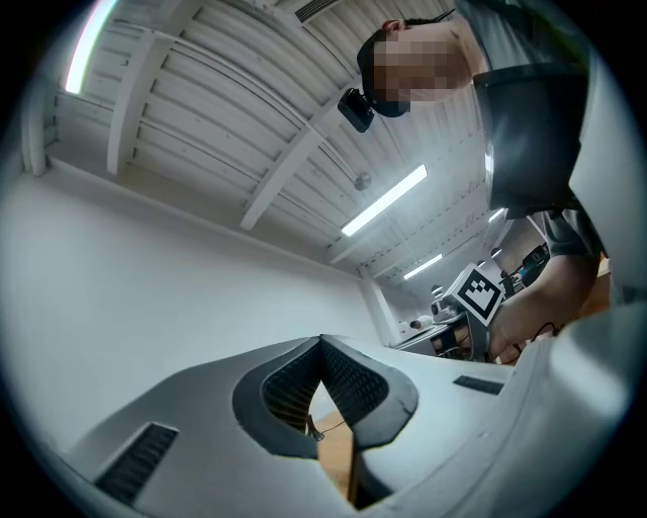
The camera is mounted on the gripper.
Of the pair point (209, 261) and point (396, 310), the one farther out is point (396, 310).
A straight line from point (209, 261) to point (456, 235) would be 5.42m long.
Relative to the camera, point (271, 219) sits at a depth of 1.85m.
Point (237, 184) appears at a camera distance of 1.38m.
